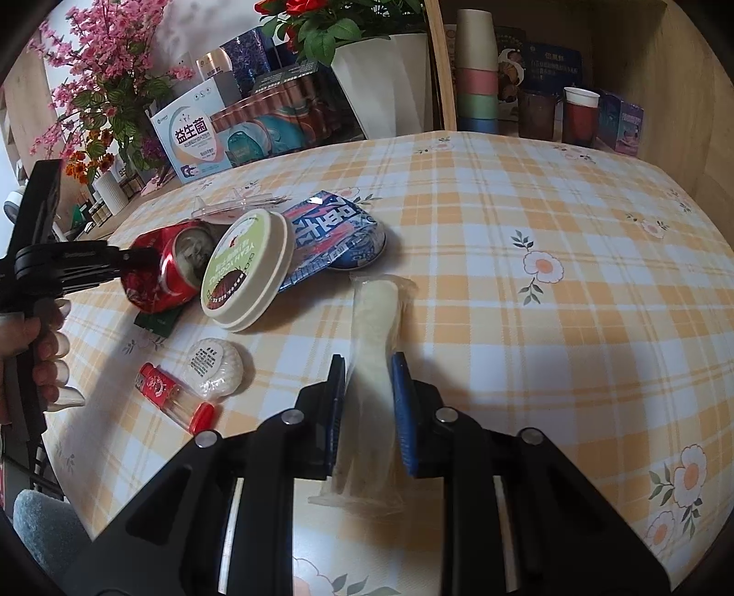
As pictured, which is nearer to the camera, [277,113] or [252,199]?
[252,199]

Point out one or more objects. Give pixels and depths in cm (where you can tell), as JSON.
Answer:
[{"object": "small round white packet", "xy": [214, 367], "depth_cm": 14.3}, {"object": "blue snack bag", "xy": [330, 239], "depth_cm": 18.4}, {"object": "clear sleeve", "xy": [374, 344]}, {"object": "red tube", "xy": [170, 397], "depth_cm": 13.9}]

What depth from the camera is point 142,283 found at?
0.605 feet

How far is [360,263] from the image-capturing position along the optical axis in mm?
181

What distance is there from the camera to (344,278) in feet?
0.624

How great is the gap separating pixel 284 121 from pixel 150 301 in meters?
0.370

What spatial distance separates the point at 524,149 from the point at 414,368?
1.101 ft

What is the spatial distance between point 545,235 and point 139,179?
1427mm

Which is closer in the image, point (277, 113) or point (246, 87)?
point (277, 113)

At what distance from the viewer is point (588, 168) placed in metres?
0.248

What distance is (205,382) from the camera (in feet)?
0.457

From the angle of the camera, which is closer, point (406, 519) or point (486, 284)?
point (406, 519)

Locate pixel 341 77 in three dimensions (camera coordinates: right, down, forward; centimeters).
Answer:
(-4.2, -34.4, 35.1)

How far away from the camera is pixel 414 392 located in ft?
0.315

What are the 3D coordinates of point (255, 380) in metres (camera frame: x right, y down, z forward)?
(-0.064, 0.050, 0.149)

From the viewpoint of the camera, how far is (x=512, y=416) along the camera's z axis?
109mm

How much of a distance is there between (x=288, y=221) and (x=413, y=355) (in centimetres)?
11.2

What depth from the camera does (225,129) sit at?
0.429 m
